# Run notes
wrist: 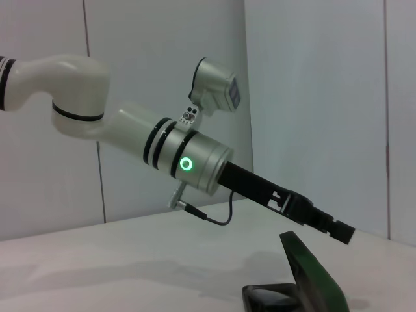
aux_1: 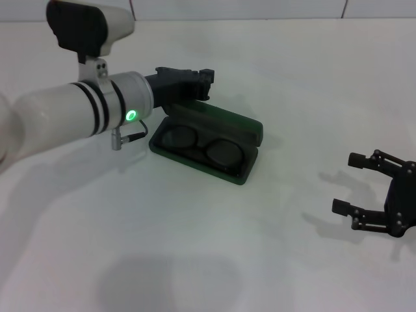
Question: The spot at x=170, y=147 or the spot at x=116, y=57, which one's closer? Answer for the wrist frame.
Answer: The spot at x=170, y=147.

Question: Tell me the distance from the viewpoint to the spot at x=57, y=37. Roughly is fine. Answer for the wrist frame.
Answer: 76 cm.

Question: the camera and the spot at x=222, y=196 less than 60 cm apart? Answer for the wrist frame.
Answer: No.

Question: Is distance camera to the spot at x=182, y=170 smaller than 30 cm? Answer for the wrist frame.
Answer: No.

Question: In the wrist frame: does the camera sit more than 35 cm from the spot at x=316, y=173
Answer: Yes.

